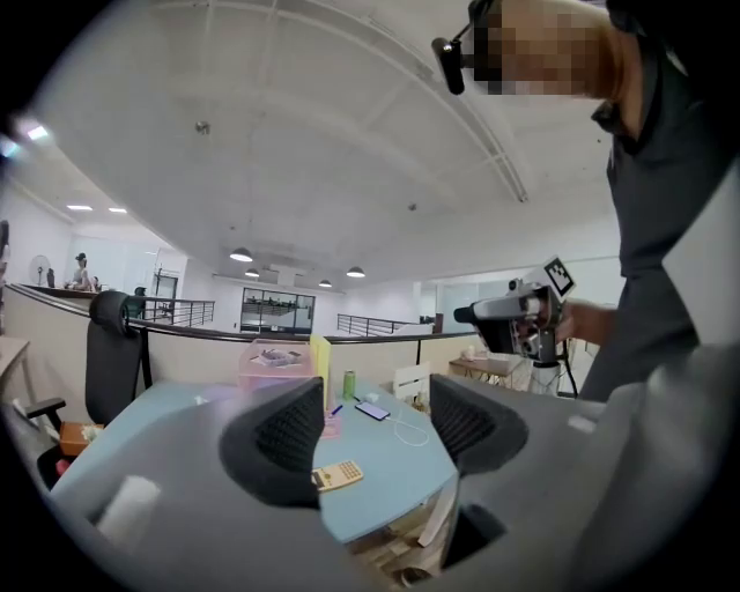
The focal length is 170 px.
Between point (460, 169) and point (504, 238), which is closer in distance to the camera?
point (460, 169)

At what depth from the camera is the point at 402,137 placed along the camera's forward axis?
1.930m

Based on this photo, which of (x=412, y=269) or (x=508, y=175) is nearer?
(x=508, y=175)

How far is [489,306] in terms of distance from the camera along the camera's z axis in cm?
20.4

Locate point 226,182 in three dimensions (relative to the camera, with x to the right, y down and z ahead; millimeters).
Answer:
(-2824, -2180, 2421)

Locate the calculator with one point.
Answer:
(339, 474)

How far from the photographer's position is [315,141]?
6.582 ft

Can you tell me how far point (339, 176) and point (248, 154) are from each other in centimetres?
160.7

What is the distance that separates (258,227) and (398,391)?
5096 mm

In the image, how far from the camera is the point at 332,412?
0.549m

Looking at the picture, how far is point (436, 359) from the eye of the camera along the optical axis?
1.580m

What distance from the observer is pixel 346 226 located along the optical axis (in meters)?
4.333

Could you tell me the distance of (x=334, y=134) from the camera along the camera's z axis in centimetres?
189.8

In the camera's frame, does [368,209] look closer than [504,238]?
No

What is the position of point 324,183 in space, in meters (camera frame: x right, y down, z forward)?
(-0.901, -2.095, 2.888)

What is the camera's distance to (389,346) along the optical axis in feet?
4.229

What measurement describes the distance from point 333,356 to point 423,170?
3.104 meters

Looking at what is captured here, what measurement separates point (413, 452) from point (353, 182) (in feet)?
11.841
